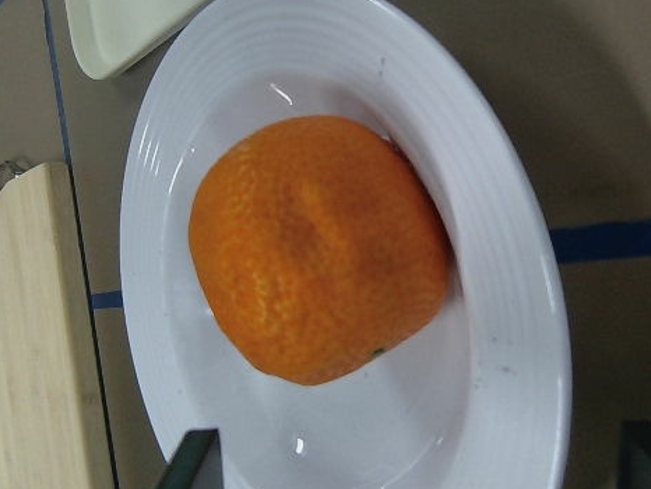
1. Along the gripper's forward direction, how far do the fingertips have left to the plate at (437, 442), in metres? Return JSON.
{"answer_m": 0.036}
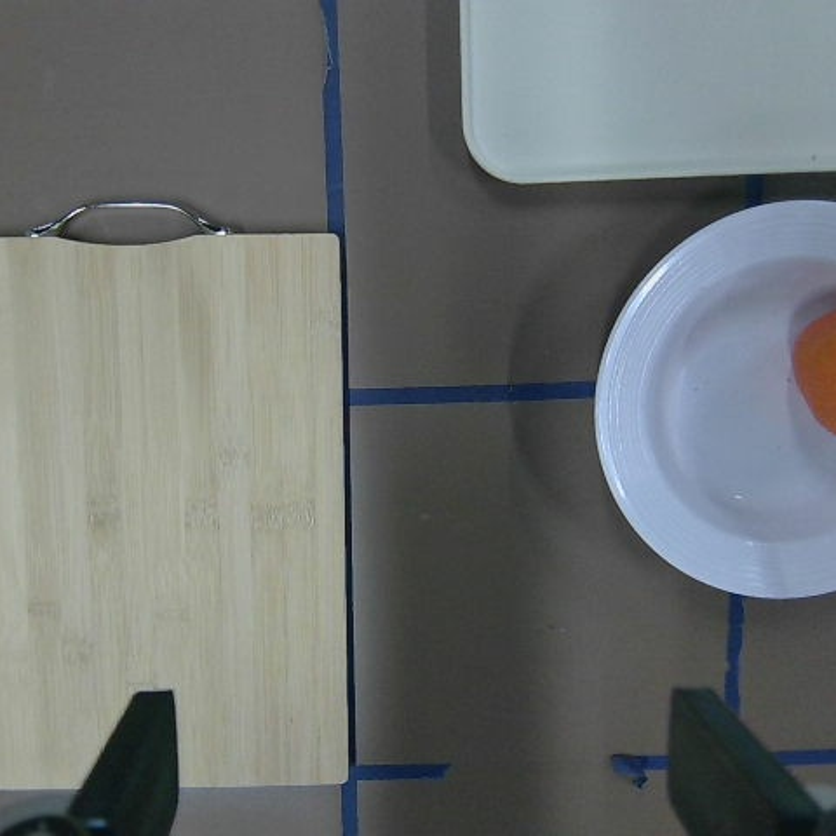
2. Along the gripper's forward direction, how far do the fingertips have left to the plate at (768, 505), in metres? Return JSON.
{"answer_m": 0.316}
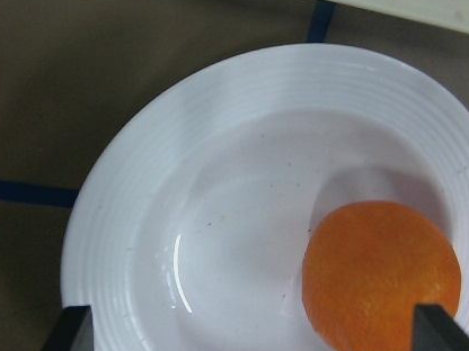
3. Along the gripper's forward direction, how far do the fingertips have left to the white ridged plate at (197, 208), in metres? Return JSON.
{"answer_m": 0.095}
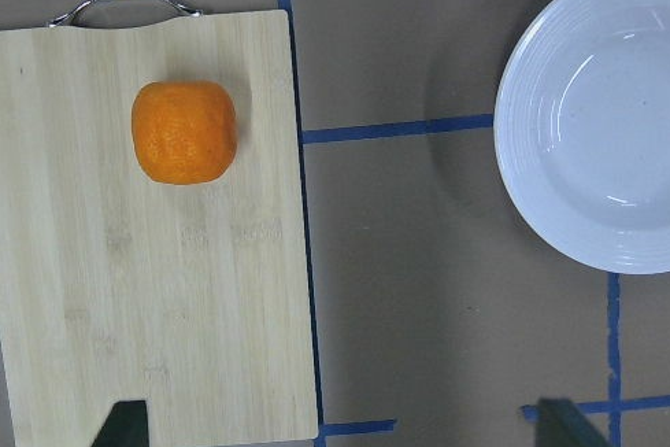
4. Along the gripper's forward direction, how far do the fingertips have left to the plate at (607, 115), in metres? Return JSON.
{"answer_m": 0.327}
